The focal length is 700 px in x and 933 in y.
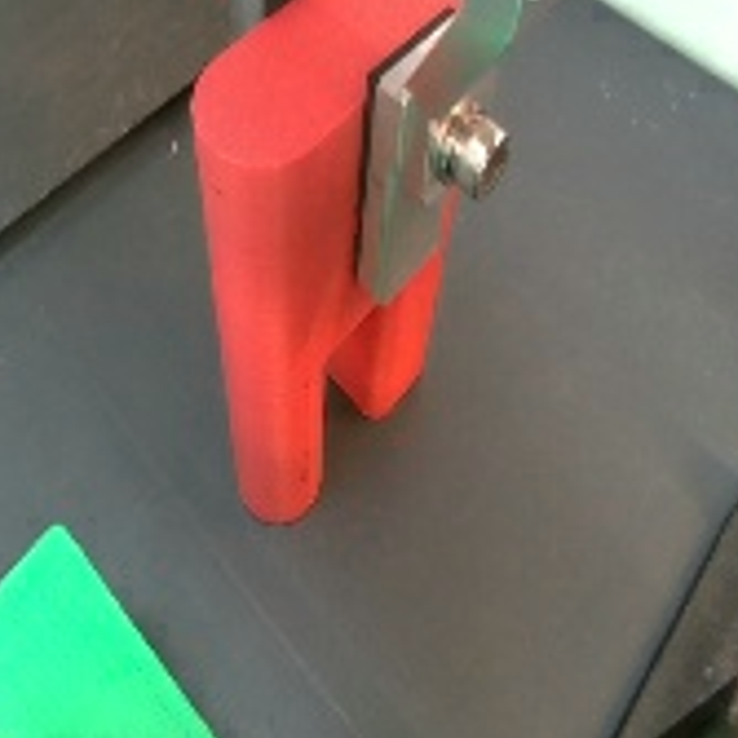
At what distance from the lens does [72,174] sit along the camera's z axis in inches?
9.14

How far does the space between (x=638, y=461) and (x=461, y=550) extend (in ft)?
0.183

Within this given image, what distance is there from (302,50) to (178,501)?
0.105m

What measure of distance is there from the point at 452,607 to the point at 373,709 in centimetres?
2.9

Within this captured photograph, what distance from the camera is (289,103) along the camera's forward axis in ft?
0.403

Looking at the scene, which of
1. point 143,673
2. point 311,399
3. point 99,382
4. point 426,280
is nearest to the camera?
point 143,673

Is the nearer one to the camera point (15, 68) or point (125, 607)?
point (125, 607)

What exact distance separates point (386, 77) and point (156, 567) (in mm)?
117

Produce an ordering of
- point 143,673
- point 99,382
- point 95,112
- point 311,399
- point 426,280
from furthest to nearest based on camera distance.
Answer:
point 95,112 > point 99,382 > point 426,280 > point 311,399 > point 143,673

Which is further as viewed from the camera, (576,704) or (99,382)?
(99,382)

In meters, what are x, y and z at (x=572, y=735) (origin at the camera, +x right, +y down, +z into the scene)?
(0.048, 0.066, 0.172)

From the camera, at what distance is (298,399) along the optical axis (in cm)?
15.5

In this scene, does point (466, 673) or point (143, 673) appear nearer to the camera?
point (143, 673)

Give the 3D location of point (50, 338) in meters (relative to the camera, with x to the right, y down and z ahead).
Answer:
(-0.102, -0.007, 0.213)

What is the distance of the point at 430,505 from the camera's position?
195 millimetres

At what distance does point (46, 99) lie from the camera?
224 millimetres

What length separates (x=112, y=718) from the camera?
11.9 cm

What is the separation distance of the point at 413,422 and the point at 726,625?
0.285 feet

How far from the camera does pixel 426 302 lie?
0.194 m

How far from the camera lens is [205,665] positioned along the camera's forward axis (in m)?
0.173

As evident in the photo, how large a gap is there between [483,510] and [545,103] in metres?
0.132

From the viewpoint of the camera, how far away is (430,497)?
0.197m

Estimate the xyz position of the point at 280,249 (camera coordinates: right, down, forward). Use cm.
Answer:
(-1.7, -1.7, 13.0)
